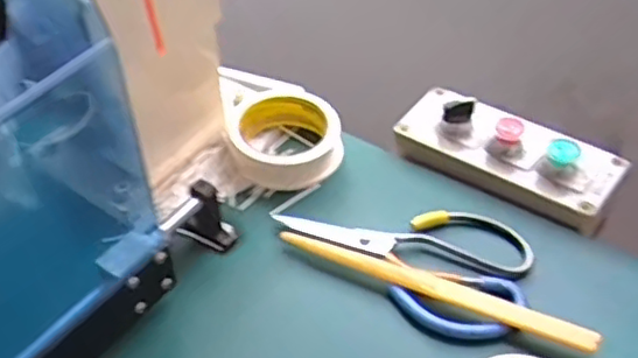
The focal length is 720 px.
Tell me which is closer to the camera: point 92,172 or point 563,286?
point 563,286

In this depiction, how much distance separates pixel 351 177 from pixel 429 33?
34.11 inches

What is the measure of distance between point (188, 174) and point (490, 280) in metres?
0.264

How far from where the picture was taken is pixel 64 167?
2.022ft

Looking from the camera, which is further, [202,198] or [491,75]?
[491,75]

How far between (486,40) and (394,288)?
0.857 metres

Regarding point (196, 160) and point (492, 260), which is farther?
point (196, 160)

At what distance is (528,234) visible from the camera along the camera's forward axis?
0.581 metres

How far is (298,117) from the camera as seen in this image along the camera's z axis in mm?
667

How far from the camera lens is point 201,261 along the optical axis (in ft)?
1.867

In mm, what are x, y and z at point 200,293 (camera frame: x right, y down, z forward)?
(-94, 90, 559)

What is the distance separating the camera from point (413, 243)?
1.875ft

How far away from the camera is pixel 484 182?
0.624m

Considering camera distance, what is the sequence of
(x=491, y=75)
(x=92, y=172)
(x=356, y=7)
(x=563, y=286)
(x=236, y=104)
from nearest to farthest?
(x=563, y=286) < (x=92, y=172) < (x=236, y=104) < (x=491, y=75) < (x=356, y=7)

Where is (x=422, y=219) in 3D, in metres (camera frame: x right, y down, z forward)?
(0.080, 0.033, 0.583)

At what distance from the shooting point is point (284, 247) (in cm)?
56.9

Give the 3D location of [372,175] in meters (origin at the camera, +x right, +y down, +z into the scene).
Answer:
(0.045, -0.003, 0.638)

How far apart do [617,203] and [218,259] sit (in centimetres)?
89.6

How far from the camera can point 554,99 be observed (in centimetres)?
119.9

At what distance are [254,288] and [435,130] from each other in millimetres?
218

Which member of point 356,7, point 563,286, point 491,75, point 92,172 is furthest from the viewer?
point 356,7

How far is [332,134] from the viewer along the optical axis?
0.639m

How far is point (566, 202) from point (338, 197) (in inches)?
7.16
